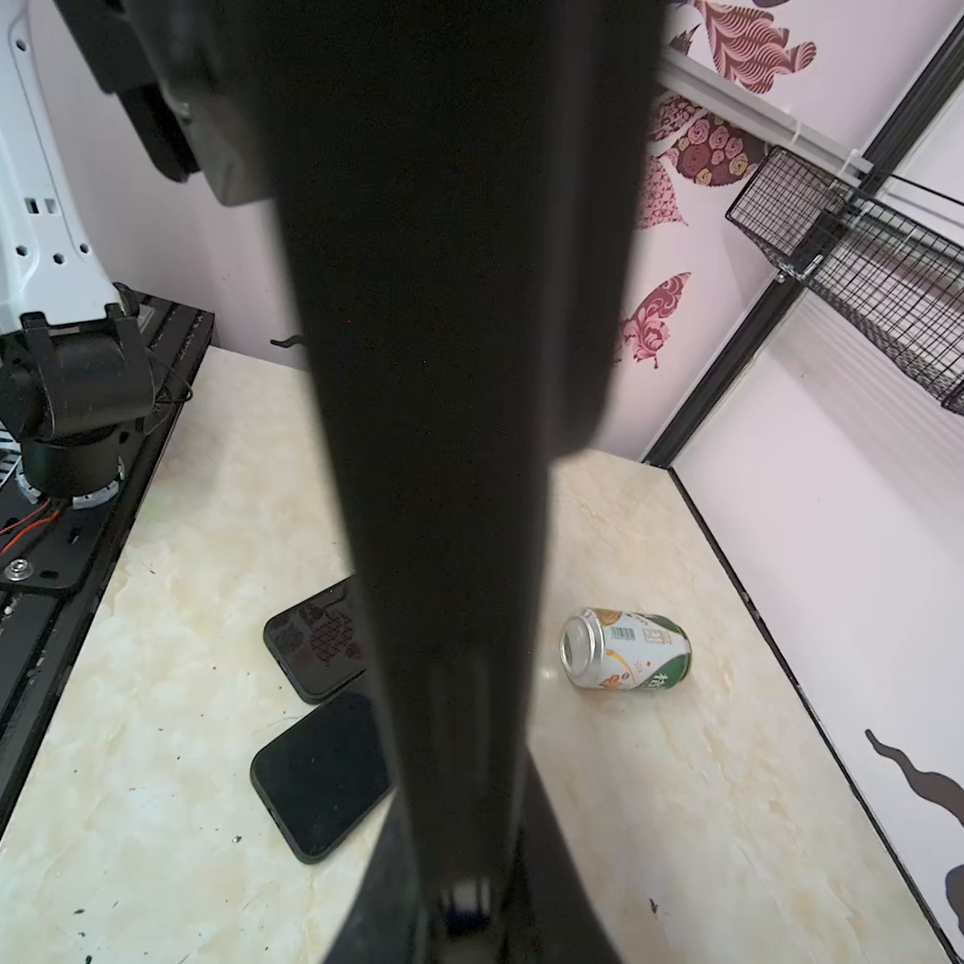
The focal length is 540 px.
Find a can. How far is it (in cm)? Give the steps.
Location: (622, 651)
Endpoints: (560, 646), (691, 653)
Size in the image = √((691 - 560)² + (653 - 646)²) = 131 px
Physical size ≈ 12.2 cm
Depth = focal length × physical size / size in the image = 540 × 12.2 / 131 = 50.3 cm
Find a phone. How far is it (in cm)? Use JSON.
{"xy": [322, 771], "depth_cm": 35.9}
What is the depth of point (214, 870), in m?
0.308
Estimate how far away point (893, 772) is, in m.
0.558
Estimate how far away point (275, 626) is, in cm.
41.9
